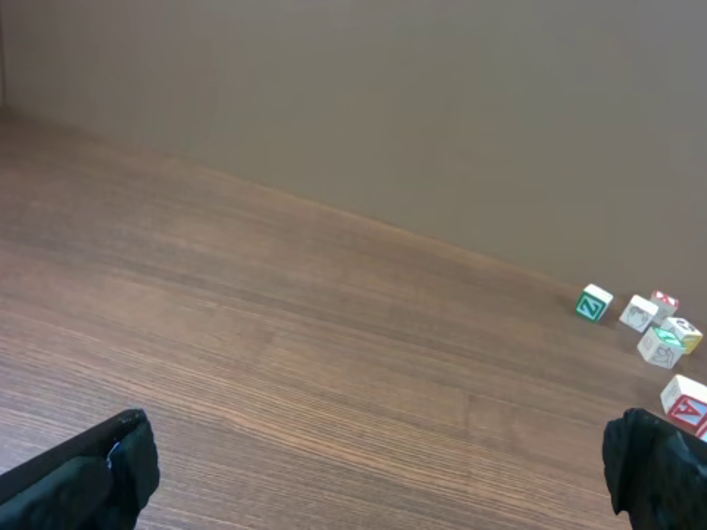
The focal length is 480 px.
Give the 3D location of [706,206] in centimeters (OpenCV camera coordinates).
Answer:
(42.8, -7.1, 54.5)

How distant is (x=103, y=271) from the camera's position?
16.05 inches

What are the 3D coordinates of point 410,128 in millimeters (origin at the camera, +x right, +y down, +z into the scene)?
(69, -164, 575)

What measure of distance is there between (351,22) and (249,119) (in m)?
0.172

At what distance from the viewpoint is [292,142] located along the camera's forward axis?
61.2 cm

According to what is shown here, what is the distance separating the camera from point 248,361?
0.359 m

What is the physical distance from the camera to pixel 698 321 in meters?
0.610

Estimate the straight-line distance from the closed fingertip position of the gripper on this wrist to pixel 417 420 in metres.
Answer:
0.266

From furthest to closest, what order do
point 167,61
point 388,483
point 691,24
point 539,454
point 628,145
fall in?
point 167,61, point 628,145, point 691,24, point 539,454, point 388,483

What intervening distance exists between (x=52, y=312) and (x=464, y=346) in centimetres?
33.0

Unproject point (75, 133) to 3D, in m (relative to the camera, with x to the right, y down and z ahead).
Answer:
(-0.354, -0.169, 0.636)

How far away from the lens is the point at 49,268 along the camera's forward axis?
396mm

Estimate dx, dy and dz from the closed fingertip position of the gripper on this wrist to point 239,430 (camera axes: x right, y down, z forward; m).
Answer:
(-0.077, 0.070, 0.209)

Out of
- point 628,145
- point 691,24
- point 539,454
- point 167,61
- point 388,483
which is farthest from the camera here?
point 167,61

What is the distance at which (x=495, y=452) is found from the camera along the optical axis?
1.100 feet

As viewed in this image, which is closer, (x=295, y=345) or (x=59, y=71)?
(x=295, y=345)

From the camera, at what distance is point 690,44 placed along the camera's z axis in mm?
475

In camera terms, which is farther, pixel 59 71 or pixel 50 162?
pixel 59 71

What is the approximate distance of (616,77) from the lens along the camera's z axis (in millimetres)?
504

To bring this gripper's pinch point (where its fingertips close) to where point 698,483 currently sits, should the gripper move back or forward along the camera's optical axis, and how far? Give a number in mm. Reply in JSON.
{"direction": "back", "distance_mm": 27}

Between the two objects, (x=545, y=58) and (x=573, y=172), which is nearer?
(x=545, y=58)

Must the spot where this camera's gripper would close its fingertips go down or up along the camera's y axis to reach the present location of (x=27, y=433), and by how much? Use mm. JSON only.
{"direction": "down", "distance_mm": 58}

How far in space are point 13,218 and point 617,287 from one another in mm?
681

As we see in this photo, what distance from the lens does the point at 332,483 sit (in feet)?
0.940

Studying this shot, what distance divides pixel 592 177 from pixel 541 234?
0.093m

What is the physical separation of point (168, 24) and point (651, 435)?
64.3cm

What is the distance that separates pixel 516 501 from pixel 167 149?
1.906 ft
